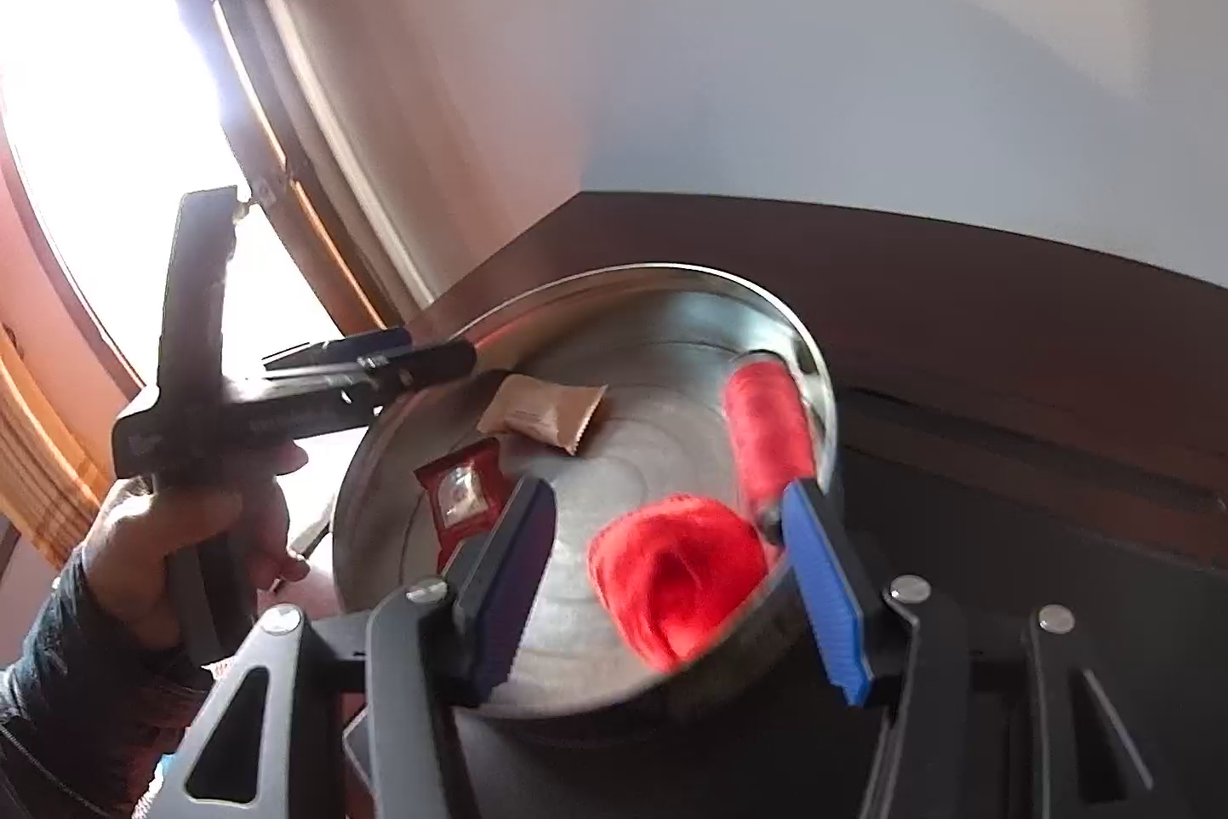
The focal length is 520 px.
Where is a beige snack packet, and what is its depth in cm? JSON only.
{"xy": [545, 415], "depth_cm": 27.6}
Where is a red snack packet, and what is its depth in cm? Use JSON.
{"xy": [460, 492], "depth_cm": 23.9}
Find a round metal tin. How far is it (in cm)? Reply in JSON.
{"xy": [384, 458], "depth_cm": 25.2}
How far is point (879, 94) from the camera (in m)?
0.352
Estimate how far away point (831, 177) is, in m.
0.432
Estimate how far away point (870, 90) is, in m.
0.355
